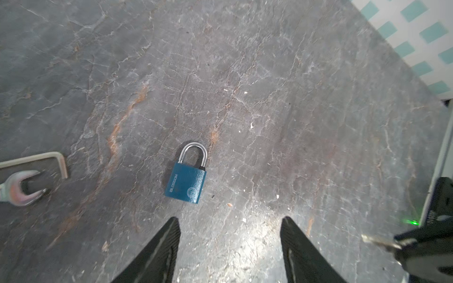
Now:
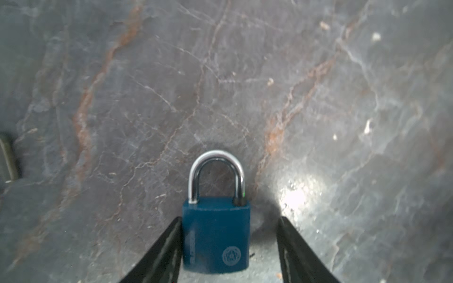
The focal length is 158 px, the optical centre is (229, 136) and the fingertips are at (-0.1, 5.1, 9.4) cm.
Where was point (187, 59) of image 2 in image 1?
[169, 106]
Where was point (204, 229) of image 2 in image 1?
[182, 174]
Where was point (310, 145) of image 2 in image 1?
[230, 136]
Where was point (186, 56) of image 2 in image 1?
[168, 104]
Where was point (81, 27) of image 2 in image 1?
[115, 96]
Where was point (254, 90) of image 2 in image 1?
[202, 116]
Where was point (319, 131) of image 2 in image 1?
[232, 130]
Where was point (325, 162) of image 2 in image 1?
[238, 142]
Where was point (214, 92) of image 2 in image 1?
[183, 118]
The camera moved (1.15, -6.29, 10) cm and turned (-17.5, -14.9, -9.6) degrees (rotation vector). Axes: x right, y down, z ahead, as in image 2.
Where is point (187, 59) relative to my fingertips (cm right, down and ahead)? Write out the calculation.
In image 1: (169, 106)
Lens distortion: small
Corrected for the turn = (169, 106) rotated by (17.5, 14.9, 9.6) degrees = (219, 48)
Disparity in x = 219 − 187 = 32 px
Pixels from centre = 219 − 229 = -10 px
Depth = (focal length × move right − pixels from centre × move ahead) / disparity = (158 × 1.15 − (-10) × 10) / 32 = (181.7 − (-100)) / 32 = 281.7 / 32 = 8.8 cm
Right of the camera ≈ -2.4 cm
Down from the camera ≈ -4.0 cm
Offset = (right, down, depth) − fingertips = (-2.4, -4.0, 8.8) − (-0.1, 5.1, 9.4) = (-2.3, -9.1, -0.6) cm
Between the fingers? no
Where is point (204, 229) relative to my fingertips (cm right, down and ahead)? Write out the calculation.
In image 1: (182, 174)
Lens distortion: small
Corrected for the turn = (182, 174) rotated by (17.5, 14.9, 9.6) degrees = (224, 120)
Disparity in y = 120 − 229 = -109 px
Pixels from centre = 120 − 136 = -16 px
Depth = (focal length × move down − pixels from centre × move ahead) / disparity = (158 × (-6.29) − (-16) × 10) / (-109) = (-993.82 − (-160)) / (-109) = -833.82 / (-109) = 7.6 cm
Right of the camera ≈ -1.2 cm
Down from the camera ≈ 4.2 cm
Offset = (right, down, depth) − fingertips = (-1.2, 4.2, 7.6) − (-0.1, 5.1, 9.4) = (-1.1, -0.9, -1.8) cm
Between the fingers? maybe
